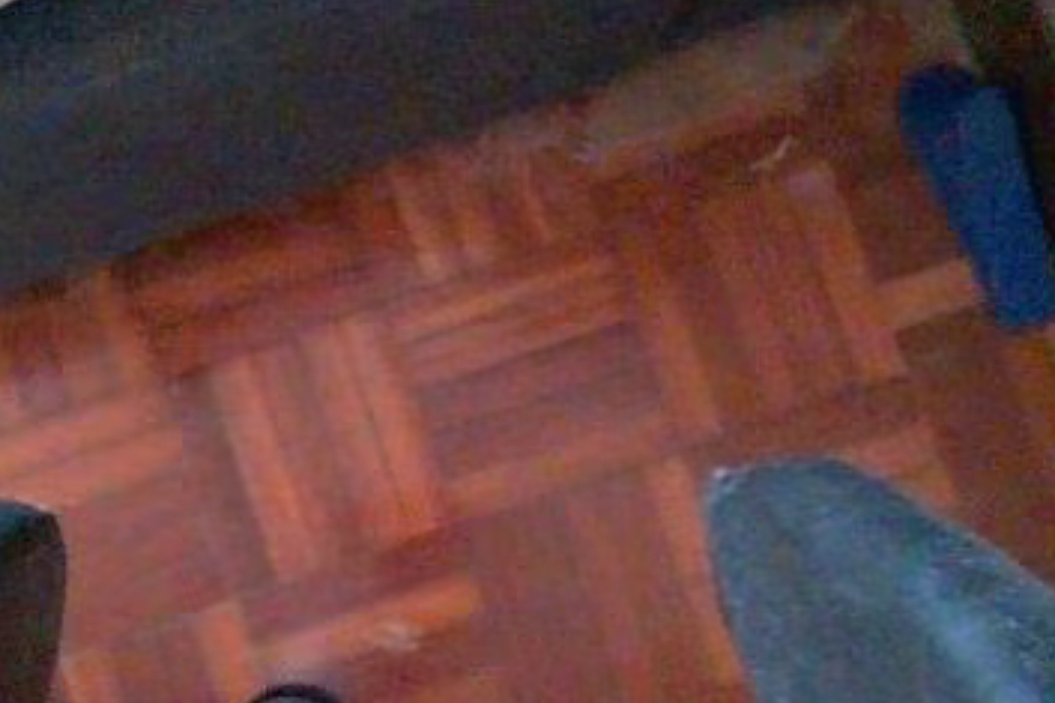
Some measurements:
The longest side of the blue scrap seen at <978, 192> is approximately 6.1 inches.
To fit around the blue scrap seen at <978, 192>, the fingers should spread 1.9 inches.
